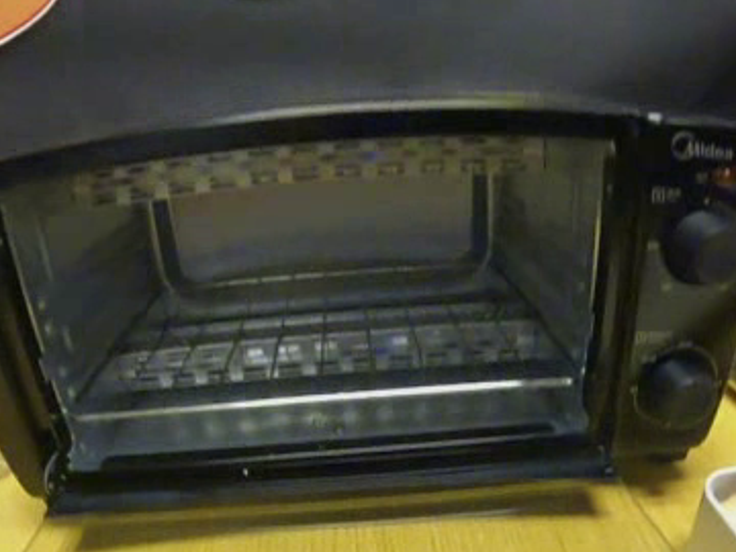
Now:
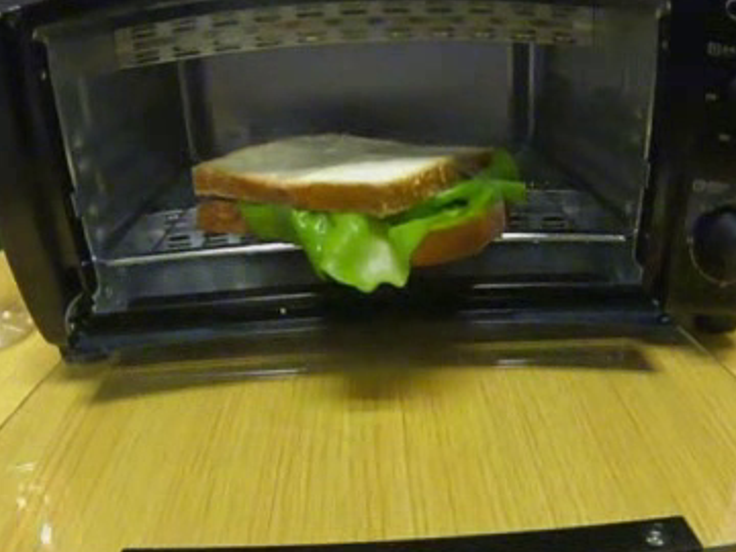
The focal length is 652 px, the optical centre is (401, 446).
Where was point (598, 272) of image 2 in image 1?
[543, 423]
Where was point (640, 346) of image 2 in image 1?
[589, 488]
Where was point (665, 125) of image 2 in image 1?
[609, 274]
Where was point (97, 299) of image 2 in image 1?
[72, 456]
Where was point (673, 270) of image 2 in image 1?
[618, 416]
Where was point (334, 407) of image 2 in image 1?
out of view
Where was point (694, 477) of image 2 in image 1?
out of view
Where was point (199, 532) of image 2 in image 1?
out of view
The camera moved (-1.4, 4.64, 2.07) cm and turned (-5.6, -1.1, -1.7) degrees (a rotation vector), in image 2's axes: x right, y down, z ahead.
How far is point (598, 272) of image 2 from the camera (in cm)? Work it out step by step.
Match in image 1: (543, 423)
Lens distortion: too large to triangulate
Estimated depth ≈ 26.9 cm
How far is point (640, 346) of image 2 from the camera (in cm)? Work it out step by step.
Match in image 1: (589, 488)
Lens distortion: too large to triangulate
Estimated depth ≈ 28.6 cm
